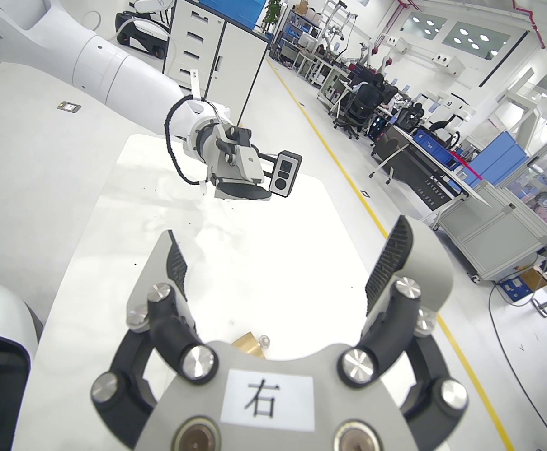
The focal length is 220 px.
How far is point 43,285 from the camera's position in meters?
0.79

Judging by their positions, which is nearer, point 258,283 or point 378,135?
point 258,283

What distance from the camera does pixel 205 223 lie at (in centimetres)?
44.5

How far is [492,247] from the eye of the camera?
2.06 metres

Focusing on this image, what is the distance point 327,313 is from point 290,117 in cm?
345.0

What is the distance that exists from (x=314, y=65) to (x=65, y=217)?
6248 mm

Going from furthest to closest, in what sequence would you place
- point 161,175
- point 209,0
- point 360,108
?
point 360,108 → point 209,0 → point 161,175

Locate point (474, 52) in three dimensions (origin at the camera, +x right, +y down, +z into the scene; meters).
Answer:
(5.114, -4.363, 4.774)

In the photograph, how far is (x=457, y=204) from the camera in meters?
2.34

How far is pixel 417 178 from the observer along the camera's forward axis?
99.13 inches

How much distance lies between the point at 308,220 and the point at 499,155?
597.5 cm

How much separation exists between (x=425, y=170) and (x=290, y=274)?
274.5 centimetres

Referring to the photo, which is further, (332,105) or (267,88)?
(332,105)

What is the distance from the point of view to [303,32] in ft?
15.72

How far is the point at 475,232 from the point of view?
219.2 centimetres

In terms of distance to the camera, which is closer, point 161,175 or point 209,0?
point 161,175

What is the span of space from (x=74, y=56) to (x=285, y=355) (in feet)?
1.80

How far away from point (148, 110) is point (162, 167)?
0.20 m

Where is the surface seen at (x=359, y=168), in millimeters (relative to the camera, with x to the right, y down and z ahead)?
(1200, -810, 2974)

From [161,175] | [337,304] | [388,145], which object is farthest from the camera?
[388,145]

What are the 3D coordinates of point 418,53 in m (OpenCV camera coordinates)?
(3.970, -4.674, 5.380)

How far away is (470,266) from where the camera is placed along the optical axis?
2.34 meters

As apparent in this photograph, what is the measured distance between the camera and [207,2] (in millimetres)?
1533
